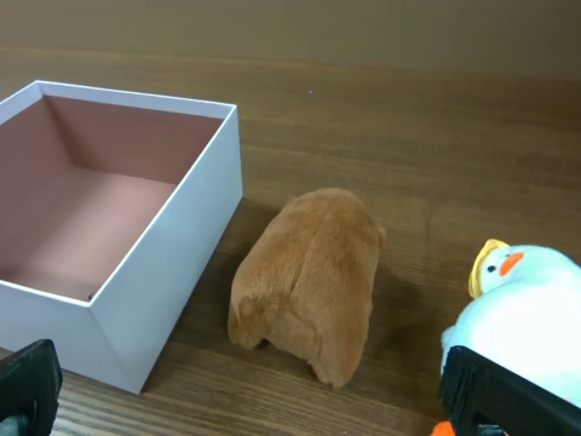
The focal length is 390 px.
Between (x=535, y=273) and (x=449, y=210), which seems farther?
(x=449, y=210)

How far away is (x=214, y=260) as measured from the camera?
0.995 ft

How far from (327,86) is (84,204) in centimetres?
34.3

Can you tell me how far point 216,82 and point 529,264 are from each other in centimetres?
44.7

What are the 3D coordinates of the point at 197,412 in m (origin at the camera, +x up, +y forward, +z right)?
(-0.111, 0.220, -0.053)

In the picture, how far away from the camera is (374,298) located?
11.15 inches

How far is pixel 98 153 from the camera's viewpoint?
0.36m

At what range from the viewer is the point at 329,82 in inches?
21.23

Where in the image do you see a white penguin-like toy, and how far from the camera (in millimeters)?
(546, 342), 175 millimeters

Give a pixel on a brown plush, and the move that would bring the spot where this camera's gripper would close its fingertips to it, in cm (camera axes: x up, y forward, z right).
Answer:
[310, 282], offset (0.2, 10.2, 1.8)

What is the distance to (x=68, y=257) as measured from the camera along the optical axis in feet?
0.98

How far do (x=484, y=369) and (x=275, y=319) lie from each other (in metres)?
0.14

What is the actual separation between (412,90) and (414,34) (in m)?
0.08

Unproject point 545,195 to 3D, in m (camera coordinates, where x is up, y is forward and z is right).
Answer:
(0.020, 0.374, 0.230)

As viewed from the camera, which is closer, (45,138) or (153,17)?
(45,138)

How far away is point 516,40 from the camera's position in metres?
0.53

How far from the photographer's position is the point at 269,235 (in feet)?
0.71

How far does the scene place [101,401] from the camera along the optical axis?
222 millimetres

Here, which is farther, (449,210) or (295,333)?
(449,210)
